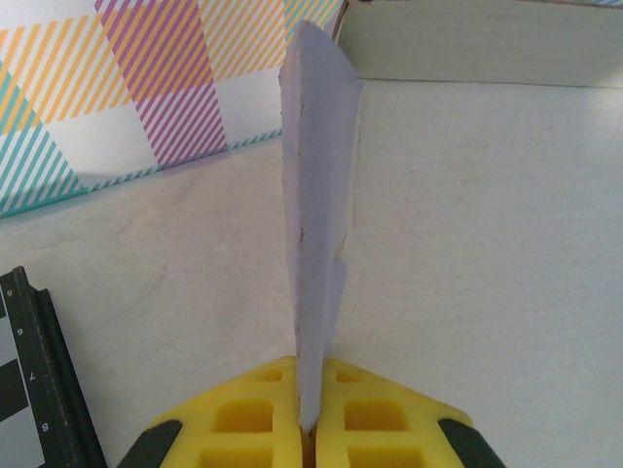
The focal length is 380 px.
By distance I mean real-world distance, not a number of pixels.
Prompt: Calculate the distance from pixel (249,390) to pixel (451,446). Tell me briefly.
Response: As the crow flies, pixel (249,390) to pixel (451,446) is 3.7 cm.

Prompt: Range to pixel (136,398)? Tell me briefly.
Response: Along the camera's viewing axis, pixel (136,398) is 29.8 cm out.

Prompt: What is the true 3D distance from pixel (310,155) to pixel (106,338)? Tell me briefly.
Response: distance from pixel (310,155) to pixel (106,338) is roughly 34.4 cm

Prompt: farther from camera: pixel (106,338) or pixel (101,251)? Answer in a sentence.
Response: As for pixel (106,338) and pixel (101,251), the farther away is pixel (101,251).

Prompt: How much distance separates the camera from pixel (310,155)? Tell me briefly.
Response: Measured from the camera, pixel (310,155) is 4.5 cm away.

Prompt: Is pixel (249,390) nearer than 10 cm to the camera or not? Write 1 for yes and 0 for no.
Response: 1

Prompt: Distance of pixel (451,446) from the lens? Tell me briefly.
Response: The camera's distance to pixel (451,446) comes out to 5.7 cm.

Prompt: Where along the depth axis is pixel (167,100), counting from the camera? Tell me briefly.
Response: Pixel (167,100) sits 41.2 cm from the camera.

